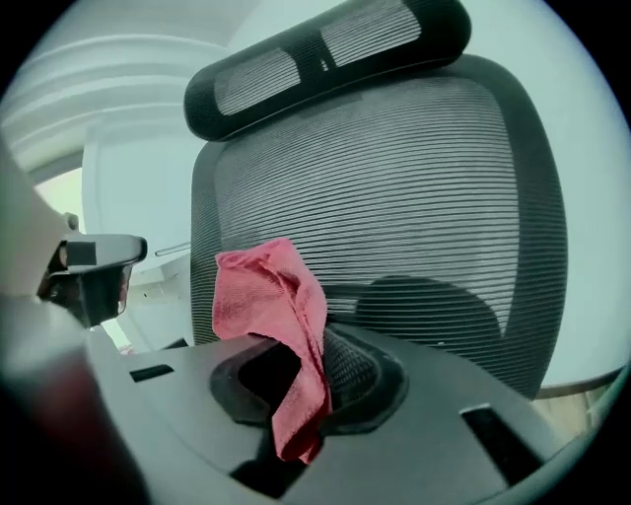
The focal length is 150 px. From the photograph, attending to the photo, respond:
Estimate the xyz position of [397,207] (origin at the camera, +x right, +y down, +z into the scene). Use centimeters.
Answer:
(6.8, -3.5, 11.2)

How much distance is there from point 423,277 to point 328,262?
7.9 cm

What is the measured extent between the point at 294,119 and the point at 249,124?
0.067 meters

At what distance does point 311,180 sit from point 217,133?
0.573 feet

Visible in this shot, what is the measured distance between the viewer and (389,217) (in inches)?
4.47

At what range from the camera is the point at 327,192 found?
0.442ft

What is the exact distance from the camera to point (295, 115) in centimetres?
14.7

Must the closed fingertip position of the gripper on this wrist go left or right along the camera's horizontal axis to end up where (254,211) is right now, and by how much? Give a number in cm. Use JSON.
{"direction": "left", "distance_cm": 6.4}

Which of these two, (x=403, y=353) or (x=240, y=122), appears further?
(x=240, y=122)

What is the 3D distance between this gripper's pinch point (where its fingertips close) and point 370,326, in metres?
0.053

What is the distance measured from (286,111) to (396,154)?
0.489 feet

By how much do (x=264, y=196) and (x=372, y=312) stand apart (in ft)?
0.530

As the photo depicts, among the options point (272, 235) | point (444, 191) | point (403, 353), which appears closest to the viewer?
point (403, 353)

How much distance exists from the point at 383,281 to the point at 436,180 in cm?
9.9

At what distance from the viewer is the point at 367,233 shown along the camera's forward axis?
0.393ft

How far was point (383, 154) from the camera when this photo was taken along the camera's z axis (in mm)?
117

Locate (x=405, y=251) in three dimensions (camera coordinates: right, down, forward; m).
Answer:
(0.071, 0.001, 0.107)

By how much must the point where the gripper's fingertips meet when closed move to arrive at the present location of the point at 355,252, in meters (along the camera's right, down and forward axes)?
(0.040, -0.050, 0.016)

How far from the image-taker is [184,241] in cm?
33.0

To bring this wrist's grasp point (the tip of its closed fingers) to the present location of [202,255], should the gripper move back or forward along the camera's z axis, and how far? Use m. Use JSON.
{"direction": "forward", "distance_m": 0.088}

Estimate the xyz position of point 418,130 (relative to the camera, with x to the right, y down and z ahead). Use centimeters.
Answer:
(10.0, -11.6, 10.4)

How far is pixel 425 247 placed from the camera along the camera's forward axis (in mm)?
102

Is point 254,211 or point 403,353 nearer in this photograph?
point 403,353

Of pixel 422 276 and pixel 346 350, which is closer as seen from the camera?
pixel 346 350

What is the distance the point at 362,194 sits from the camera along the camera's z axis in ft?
0.404

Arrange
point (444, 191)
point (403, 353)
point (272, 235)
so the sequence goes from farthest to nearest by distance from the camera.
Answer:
1. point (272, 235)
2. point (444, 191)
3. point (403, 353)

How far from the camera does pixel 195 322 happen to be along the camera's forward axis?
0.624ft
